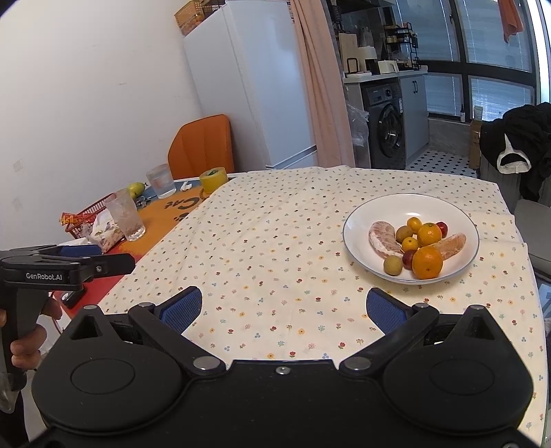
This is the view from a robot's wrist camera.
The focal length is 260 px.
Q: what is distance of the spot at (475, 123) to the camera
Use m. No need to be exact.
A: ~1.8 metres.
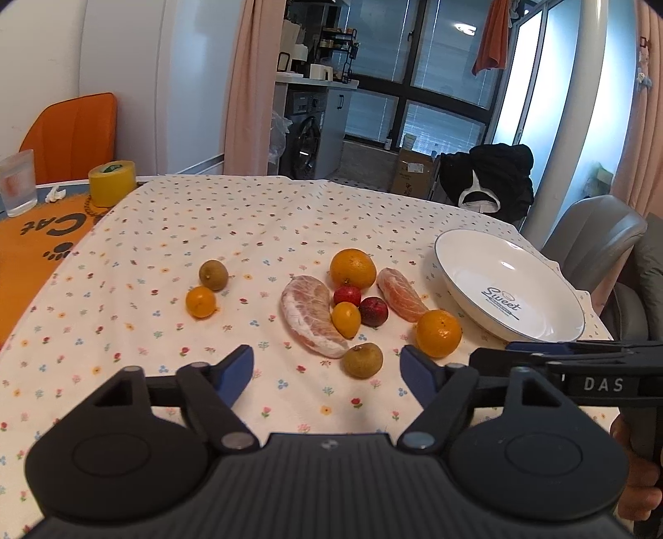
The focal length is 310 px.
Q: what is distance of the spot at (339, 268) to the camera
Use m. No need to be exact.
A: ~0.3 metres.
